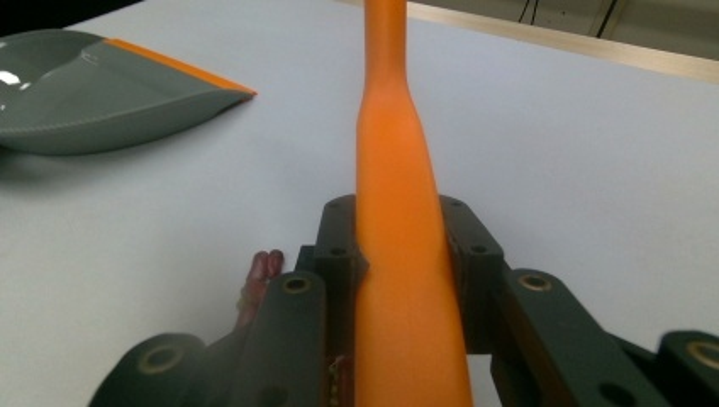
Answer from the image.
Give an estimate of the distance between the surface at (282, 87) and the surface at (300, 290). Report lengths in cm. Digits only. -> 23.7
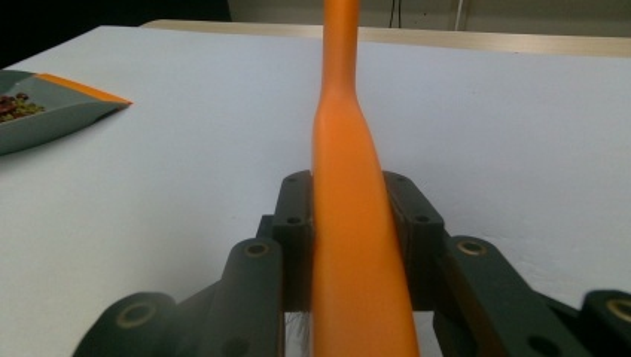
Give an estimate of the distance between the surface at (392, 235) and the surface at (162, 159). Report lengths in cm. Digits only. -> 20.1
